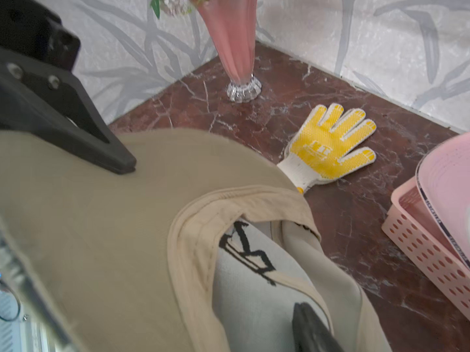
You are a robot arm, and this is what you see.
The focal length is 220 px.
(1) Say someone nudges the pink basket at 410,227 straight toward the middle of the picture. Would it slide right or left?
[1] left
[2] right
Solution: 1
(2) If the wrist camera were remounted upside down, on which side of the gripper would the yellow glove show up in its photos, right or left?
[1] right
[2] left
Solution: 2
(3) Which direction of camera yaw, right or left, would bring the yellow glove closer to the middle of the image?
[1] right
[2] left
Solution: 1
